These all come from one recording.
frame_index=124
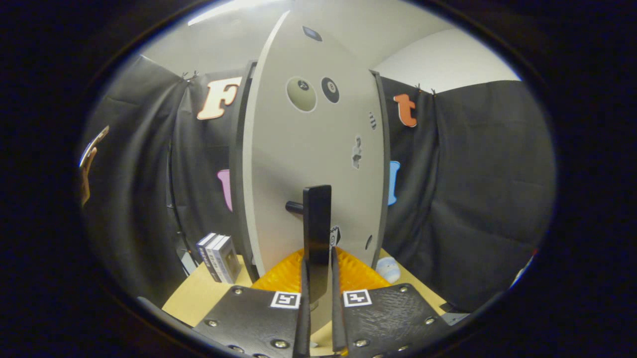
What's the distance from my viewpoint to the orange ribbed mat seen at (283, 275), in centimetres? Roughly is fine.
9
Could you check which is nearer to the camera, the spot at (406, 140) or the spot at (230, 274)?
spot at (230, 274)
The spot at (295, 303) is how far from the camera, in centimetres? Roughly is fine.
6
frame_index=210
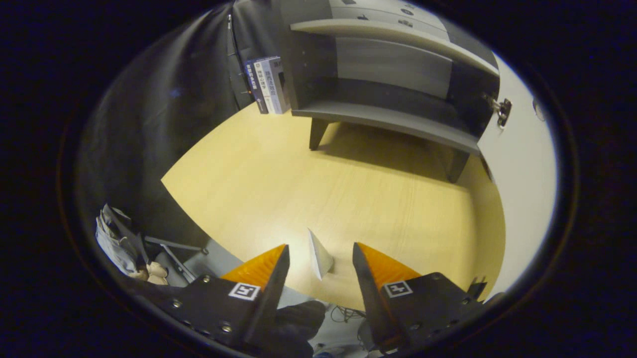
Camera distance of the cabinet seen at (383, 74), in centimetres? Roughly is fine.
35
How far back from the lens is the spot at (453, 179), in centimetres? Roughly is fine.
29
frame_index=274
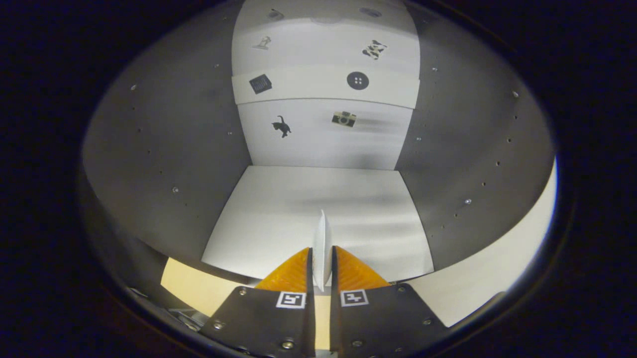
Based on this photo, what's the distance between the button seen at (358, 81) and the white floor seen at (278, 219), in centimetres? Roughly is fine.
29
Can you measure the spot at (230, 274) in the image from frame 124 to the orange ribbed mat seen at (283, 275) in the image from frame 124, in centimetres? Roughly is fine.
44
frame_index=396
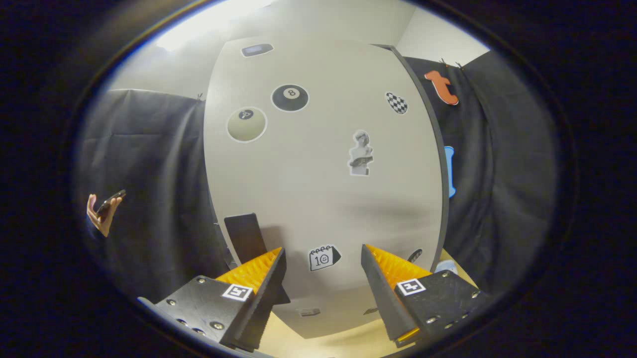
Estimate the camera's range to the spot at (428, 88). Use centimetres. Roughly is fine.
61
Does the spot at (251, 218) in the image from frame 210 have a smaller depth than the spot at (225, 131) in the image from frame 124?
Yes.
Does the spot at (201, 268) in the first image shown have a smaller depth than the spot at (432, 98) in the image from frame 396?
Yes.
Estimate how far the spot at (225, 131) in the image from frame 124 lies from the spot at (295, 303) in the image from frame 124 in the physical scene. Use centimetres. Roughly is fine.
65
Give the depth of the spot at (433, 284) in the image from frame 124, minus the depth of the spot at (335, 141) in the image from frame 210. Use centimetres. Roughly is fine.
24
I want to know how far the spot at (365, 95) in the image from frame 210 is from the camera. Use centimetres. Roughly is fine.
29
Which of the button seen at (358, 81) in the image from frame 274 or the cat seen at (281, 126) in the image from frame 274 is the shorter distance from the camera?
button
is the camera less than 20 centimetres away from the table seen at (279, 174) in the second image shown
No.
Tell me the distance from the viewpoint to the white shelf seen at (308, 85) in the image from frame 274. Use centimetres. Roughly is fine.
22
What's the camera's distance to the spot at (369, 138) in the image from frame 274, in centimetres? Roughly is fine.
30
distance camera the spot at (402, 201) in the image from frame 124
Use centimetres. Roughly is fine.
73
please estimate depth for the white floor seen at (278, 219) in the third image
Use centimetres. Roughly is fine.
24
